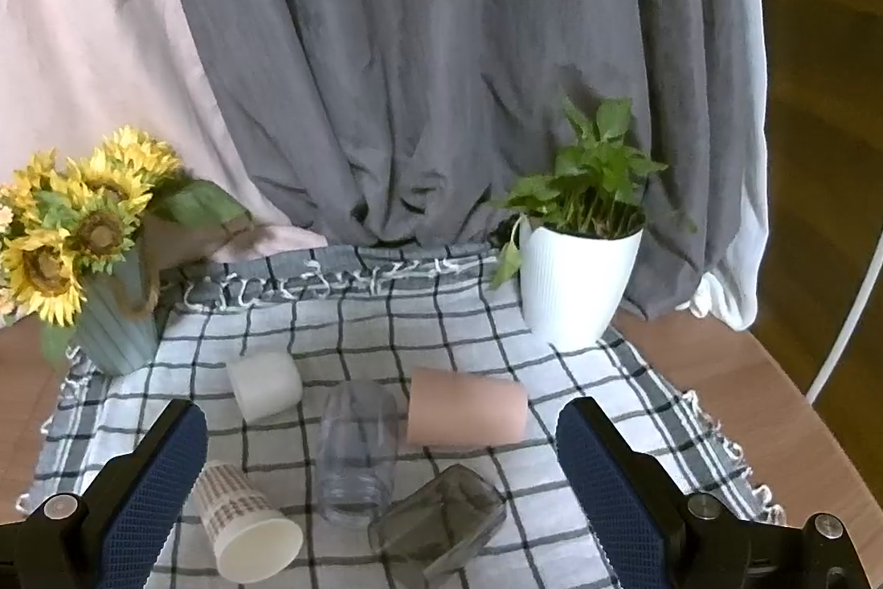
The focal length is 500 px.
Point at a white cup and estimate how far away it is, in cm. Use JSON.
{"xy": [263, 386], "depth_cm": 46.7}
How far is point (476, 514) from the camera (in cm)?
34.5
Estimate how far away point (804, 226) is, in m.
0.415
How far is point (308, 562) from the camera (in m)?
0.349
